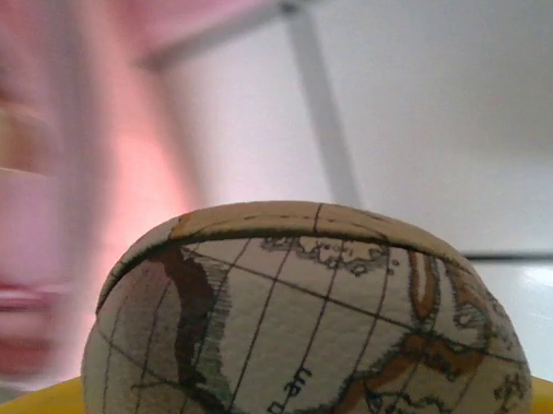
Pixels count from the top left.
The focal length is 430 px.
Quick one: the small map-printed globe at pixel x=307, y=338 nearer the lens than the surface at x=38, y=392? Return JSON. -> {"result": true}
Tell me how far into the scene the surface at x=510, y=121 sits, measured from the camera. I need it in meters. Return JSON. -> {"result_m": 0.126}
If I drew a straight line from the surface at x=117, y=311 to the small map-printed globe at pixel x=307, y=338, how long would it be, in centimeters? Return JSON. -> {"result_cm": 2.7}
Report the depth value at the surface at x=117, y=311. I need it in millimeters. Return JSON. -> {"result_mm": 60}
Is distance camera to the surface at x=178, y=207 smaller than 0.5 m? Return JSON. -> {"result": true}
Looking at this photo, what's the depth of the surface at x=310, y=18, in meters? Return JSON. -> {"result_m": 0.149}
